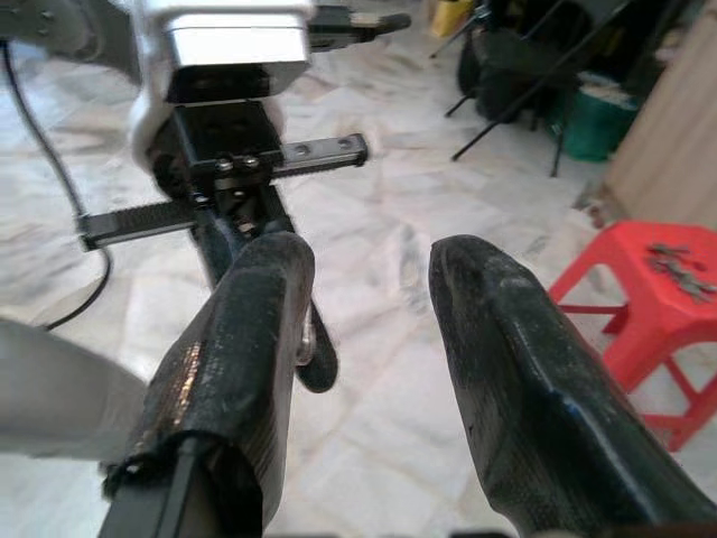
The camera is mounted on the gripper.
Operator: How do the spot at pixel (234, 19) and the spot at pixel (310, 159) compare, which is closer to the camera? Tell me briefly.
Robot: The spot at pixel (234, 19), I think.
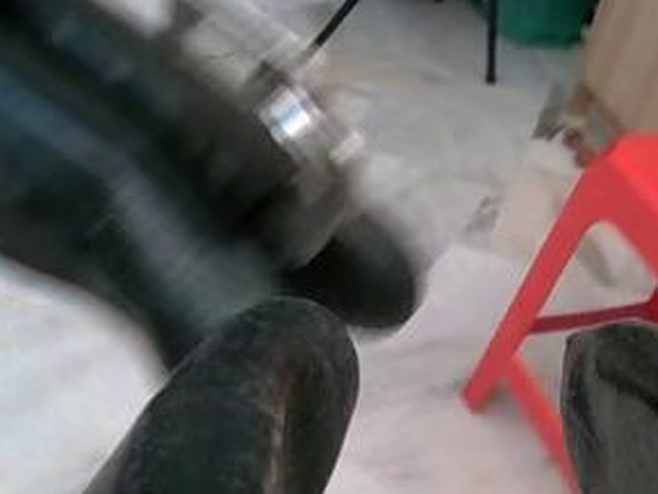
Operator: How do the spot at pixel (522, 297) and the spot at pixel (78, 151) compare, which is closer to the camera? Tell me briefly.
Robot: The spot at pixel (78, 151), I think.
